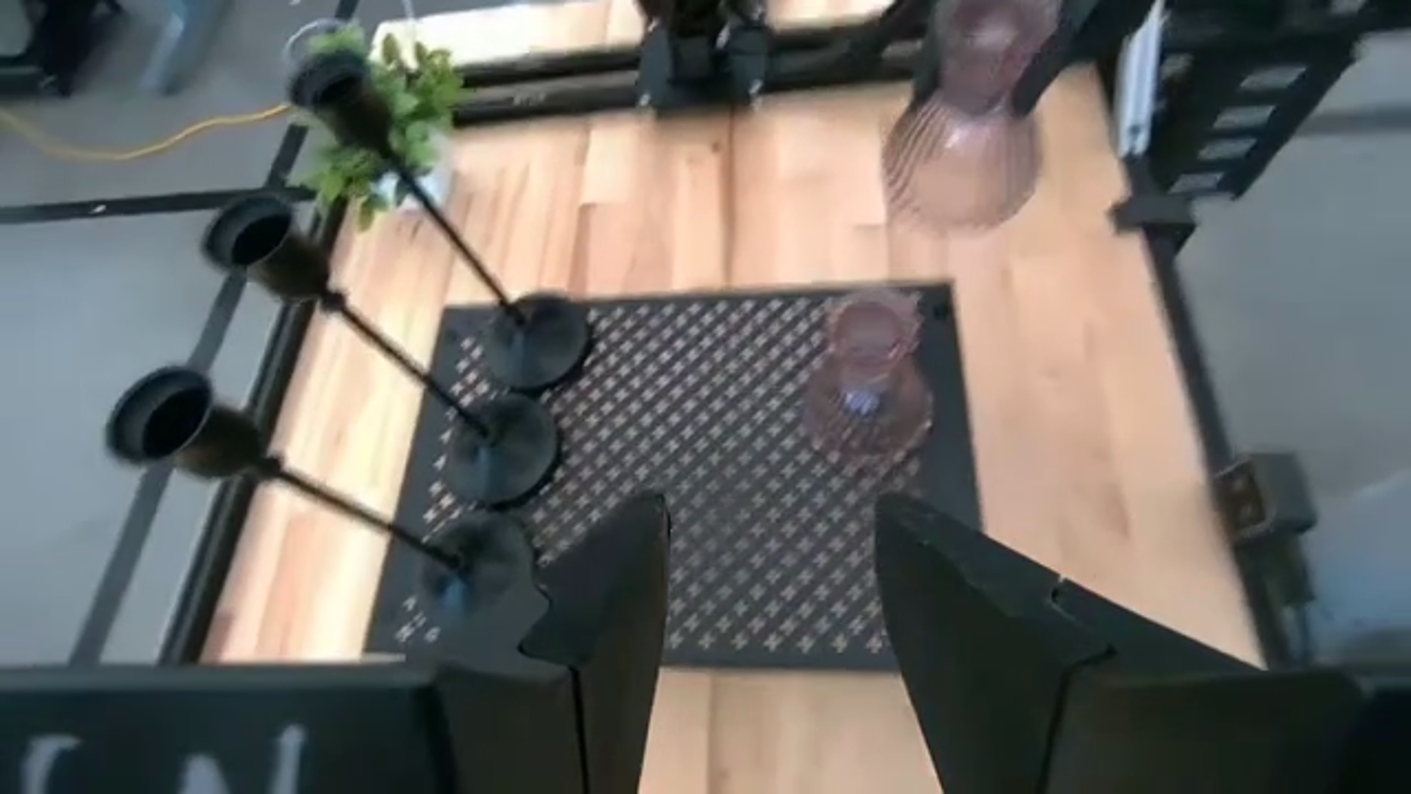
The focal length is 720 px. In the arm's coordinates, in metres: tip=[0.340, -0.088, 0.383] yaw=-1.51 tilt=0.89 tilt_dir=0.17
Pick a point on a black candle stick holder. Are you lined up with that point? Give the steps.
Black candle stick holder: at (536, 340)
Spot straight below the gripper: (812, 751)
Error right in the image ≈ -0.145 m
Error up in the image ≈ 0.207 m
Image right, in the arm's axes = (cos(yaw), sin(yaw)) = (cos(-1.51), sin(-1.51)) = (0.061, -0.998)
Image up, in the arm's axes = (-sin(yaw), cos(yaw)) = (0.998, 0.061)
Move = error right × image right + error up × image up = -0.145 × (0.061, -0.998) + 0.207 × (0.998, 0.061) = (0.198, 0.157) m
New position = tip + move = (0.340, -0.088) + (0.198, 0.157) = (0.538, 0.069) m
Length of the move = √(0.198² + 0.157²) = 0.253 m
Lined up (within 0.02 m)? 0.253 ≥ 0.02, so no
